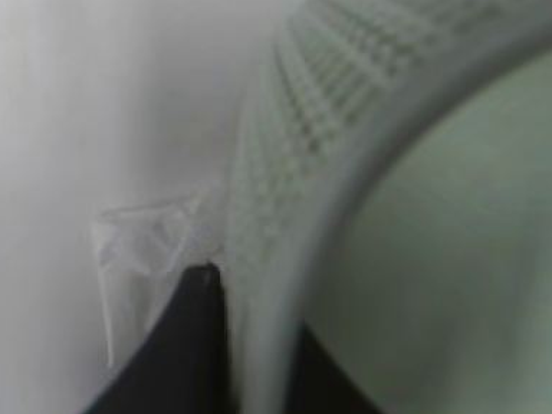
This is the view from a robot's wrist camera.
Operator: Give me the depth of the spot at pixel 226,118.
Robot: 195 mm
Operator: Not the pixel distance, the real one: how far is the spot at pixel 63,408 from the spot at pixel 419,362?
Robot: 103 mm
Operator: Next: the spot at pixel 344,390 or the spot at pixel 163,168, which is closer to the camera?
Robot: the spot at pixel 344,390
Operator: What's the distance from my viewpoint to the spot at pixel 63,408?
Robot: 209 mm
